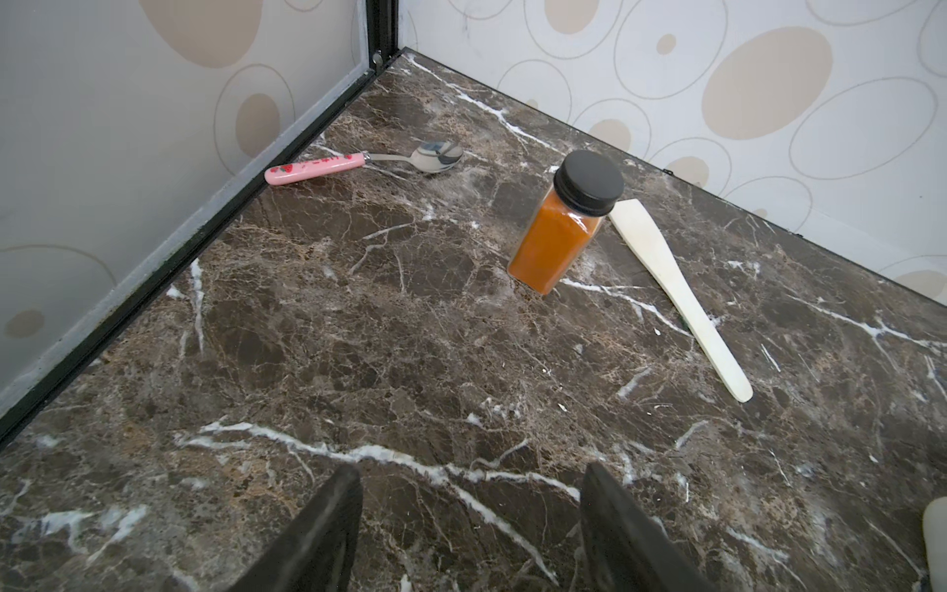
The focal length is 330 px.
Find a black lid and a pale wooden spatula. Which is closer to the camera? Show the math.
Black lid: at (587, 181), depth ~ 20.6 cm
Pale wooden spatula: at (629, 216), depth ~ 35.7 cm
Depths: 20.6 < 35.7
Closer to the camera: black lid
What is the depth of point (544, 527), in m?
0.211
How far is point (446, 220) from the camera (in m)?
0.307
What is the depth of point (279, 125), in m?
0.353
